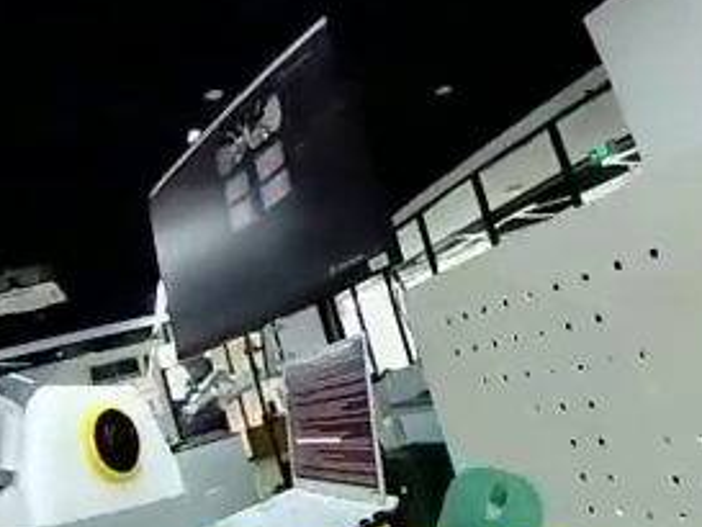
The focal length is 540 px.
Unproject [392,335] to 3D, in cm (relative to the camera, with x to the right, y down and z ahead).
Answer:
(45.7, 80.6, 605.1)

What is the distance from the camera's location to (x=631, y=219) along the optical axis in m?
0.259

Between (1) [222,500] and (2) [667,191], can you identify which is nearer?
(2) [667,191]

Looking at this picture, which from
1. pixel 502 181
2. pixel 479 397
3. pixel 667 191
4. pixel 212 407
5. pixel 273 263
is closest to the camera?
pixel 667 191

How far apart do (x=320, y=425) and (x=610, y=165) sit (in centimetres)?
331.5

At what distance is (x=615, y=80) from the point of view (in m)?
2.610

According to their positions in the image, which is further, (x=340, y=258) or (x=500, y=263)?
(x=340, y=258)

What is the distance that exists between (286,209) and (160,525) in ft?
2.016

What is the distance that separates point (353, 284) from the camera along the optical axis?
676 mm

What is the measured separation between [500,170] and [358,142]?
4.089 meters

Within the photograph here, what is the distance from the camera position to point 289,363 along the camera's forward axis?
1.035m

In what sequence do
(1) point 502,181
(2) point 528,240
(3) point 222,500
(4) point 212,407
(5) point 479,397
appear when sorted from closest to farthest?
(2) point 528,240, (5) point 479,397, (3) point 222,500, (1) point 502,181, (4) point 212,407

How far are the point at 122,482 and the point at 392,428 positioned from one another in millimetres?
3229

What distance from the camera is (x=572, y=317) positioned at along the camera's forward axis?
0.310 metres

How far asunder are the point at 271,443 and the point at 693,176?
4623mm

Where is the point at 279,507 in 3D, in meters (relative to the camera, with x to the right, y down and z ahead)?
(-0.136, 0.419, 0.874)

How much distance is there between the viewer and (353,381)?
793 mm

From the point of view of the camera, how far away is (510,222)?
14.762 ft

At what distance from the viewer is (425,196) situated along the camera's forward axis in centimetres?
533.2

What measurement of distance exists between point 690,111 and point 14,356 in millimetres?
6754

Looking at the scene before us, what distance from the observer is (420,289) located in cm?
46.6

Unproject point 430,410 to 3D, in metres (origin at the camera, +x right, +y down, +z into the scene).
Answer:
(0.435, 0.820, 2.941)

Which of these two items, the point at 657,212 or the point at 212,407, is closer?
the point at 657,212
